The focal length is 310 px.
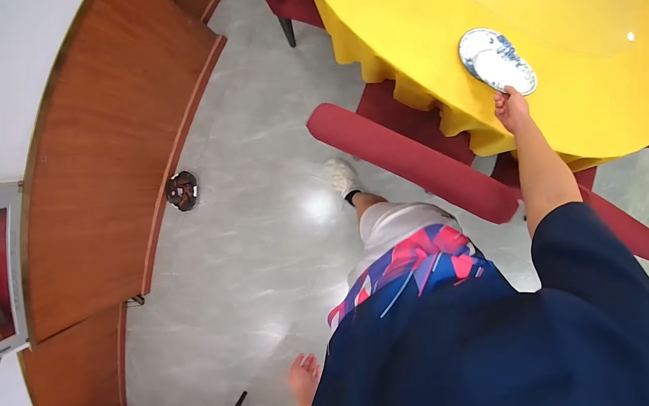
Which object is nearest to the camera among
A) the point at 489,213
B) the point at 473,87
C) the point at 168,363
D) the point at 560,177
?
the point at 560,177

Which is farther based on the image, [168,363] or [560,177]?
[168,363]

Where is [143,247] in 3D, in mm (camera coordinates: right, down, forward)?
(-1022, 228, 1537)

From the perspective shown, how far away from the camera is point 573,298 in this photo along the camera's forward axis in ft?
0.521

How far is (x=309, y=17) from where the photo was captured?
3.562 ft

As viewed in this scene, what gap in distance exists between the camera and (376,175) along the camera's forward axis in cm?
132.2

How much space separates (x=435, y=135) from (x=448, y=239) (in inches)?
20.81

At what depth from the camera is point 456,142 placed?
0.945 meters

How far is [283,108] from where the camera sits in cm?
153.8

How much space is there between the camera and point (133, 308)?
1.673 meters

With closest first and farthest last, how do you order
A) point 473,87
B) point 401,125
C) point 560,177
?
point 560,177 < point 473,87 < point 401,125

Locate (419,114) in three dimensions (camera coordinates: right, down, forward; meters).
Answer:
(0.301, -0.288, 0.945)

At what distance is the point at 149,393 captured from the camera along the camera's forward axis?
1684 millimetres

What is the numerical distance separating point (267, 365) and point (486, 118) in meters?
1.621

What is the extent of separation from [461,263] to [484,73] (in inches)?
18.18

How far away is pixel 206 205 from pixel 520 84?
58.11 inches

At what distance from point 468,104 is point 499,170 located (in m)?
0.426

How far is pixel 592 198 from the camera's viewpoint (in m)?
0.438

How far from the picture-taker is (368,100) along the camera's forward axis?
3.234ft

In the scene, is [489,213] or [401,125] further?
[401,125]

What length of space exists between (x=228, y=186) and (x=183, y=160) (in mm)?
315

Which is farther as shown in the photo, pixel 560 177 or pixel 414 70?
pixel 414 70

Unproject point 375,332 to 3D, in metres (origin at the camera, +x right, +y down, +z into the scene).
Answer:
(0.060, 0.154, 0.346)
